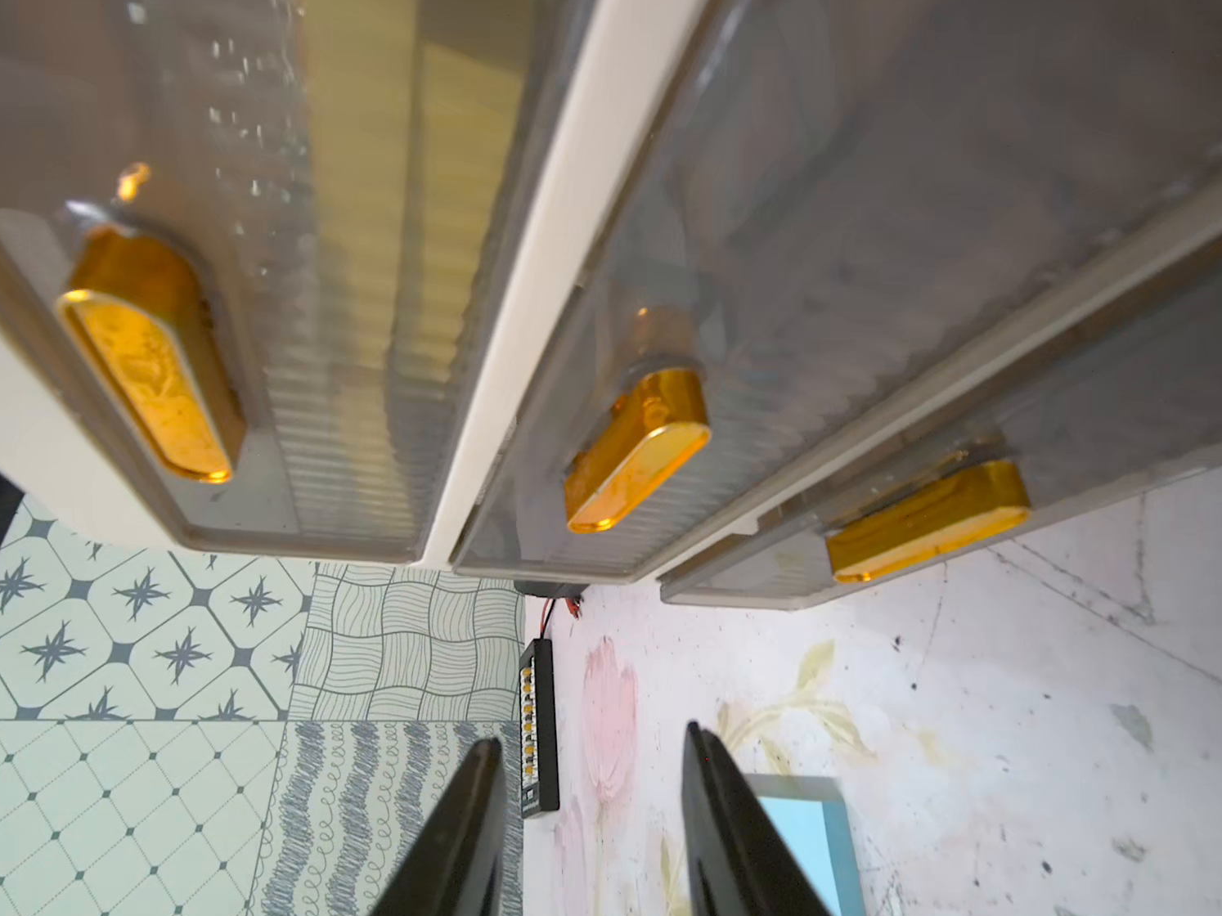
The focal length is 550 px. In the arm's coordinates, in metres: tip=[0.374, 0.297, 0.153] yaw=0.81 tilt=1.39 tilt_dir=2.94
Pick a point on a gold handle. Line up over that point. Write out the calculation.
Gold handle: at (657, 433)
Where the gripper would land: (1122, 779)
Error right in the picture ≈ 0.025 m (measured in the arm's xy plane; from this camera angle, the point appears left of the landing spot)
Error up in the picture ≈ 0.049 m
Picture right, in the arm's axes = (cos(yaw), sin(yaw)) = (cos(0.81), sin(0.81)) = (0.689, 0.724)
Picture up, in the arm's axes = (-sin(yaw), cos(yaw)) = (-0.724, 0.689)
Move = error right × picture right + error up × picture up = 0.025 × (0.689, 0.724) + 0.049 × (-0.724, 0.689) = (-0.018, 0.052) m
Target = tip + move = (0.374, 0.297) + (-0.018, 0.052) = (0.356, 0.349) m
Distance to move = √((-0.018)² + 0.052²) = 0.055 m
Already lined up (within 0.02 m)? 0.055 ≥ 0.02, so no
